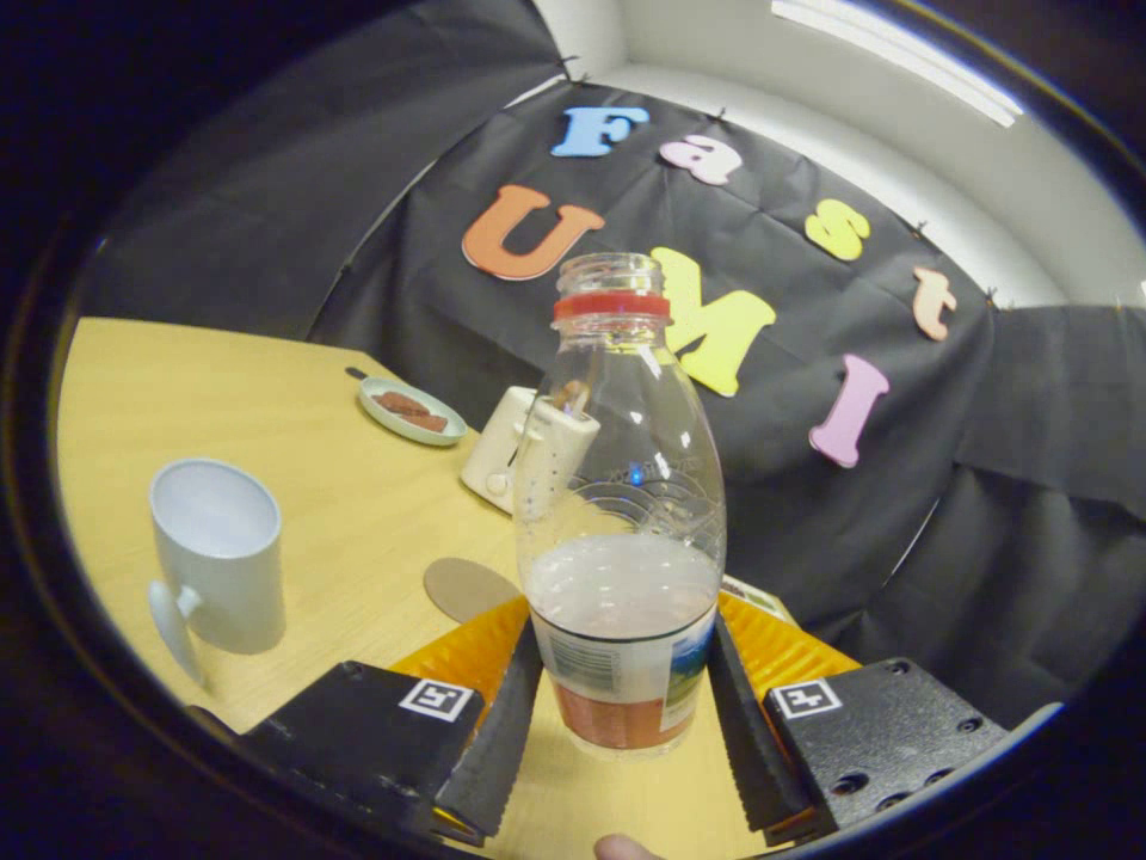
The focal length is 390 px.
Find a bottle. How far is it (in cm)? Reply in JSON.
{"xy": [618, 473], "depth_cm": 9.1}
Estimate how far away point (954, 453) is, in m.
0.825
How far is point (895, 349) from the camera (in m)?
0.835
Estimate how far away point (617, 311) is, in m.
0.093
